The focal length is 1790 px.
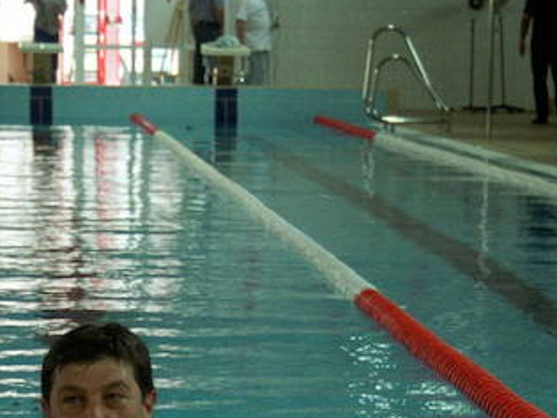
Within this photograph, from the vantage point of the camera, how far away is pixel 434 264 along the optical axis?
7.21m

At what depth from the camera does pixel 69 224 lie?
8291 millimetres

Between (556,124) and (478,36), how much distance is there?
3.14 metres

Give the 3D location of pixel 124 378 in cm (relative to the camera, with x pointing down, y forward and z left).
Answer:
(29, 306, 26)

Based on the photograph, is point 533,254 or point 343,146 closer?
point 533,254

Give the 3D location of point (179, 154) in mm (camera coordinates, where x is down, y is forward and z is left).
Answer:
(-381, 12687, 699)

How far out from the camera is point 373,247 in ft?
25.4

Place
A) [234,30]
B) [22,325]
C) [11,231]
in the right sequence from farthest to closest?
[234,30] > [11,231] > [22,325]

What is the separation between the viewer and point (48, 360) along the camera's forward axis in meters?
3.19

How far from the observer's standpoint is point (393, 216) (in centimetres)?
891

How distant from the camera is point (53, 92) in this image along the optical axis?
694 inches

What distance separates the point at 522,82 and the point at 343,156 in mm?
6859

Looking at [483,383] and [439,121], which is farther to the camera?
[439,121]

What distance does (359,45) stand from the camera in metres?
19.2

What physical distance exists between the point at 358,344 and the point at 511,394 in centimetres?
94

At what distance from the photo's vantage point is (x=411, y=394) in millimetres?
4763

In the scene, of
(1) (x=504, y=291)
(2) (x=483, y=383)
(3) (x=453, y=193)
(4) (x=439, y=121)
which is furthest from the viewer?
(4) (x=439, y=121)

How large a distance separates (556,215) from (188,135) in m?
6.57

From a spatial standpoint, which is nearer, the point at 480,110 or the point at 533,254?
the point at 533,254

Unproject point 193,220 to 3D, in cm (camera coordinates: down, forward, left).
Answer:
(5, 852, 40)

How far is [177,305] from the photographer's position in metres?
5.99

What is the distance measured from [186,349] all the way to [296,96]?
40.1 feet

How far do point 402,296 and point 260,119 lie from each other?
11.1 meters
